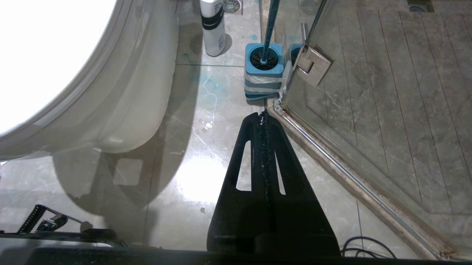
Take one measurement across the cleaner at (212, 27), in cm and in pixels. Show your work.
True size ≈ 6.7 cm
Opposite edges: (202, 28), (224, 27)
Size in the image = √((224 − 202)² + (28 − 27)²) = 22 px
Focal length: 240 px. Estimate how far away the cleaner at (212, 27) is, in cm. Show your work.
Depth = focal length × true size / size in the image = 240 × 6.7 / 22 = 73.1 cm
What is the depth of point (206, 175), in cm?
68.3
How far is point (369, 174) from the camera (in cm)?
61.0
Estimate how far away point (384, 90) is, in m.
0.417
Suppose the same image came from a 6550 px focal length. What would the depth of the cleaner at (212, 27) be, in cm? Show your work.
Depth = focal length × true size / size in the image = 6550 × 6.7 / 22 = 1994.8 cm
